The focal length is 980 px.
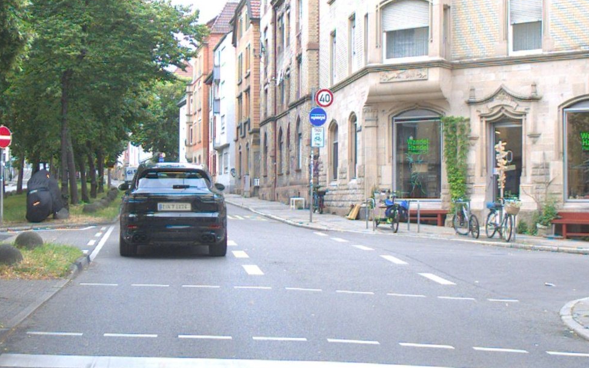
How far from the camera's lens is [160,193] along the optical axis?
1688 centimetres

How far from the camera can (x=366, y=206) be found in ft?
110

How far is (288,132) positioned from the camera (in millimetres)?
52674

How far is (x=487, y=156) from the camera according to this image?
31777 millimetres

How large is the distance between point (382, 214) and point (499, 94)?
570cm

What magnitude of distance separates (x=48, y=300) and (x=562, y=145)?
877 inches

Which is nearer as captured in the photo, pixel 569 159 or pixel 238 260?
pixel 238 260

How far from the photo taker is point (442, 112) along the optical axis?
107ft

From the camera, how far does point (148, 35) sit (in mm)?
28871

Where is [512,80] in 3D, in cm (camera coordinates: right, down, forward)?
(679, -307, 3118)

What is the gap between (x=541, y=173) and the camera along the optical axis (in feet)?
100

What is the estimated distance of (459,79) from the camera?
32124 mm

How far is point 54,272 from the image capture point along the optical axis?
1356 centimetres

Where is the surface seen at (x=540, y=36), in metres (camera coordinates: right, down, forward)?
(7.69, -4.42, 31.36)

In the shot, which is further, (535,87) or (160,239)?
(535,87)

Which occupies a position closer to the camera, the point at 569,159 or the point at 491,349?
the point at 491,349

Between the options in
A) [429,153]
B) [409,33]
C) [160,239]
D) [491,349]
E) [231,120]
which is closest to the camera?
[491,349]

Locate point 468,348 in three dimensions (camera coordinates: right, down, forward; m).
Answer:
(1.61, 1.45, 9.26)

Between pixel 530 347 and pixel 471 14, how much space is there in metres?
23.6

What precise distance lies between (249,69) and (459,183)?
3741 cm

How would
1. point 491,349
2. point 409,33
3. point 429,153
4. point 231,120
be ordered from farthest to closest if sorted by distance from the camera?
point 231,120 > point 429,153 > point 409,33 > point 491,349

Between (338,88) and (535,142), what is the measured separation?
9632 millimetres

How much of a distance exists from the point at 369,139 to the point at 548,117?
602cm
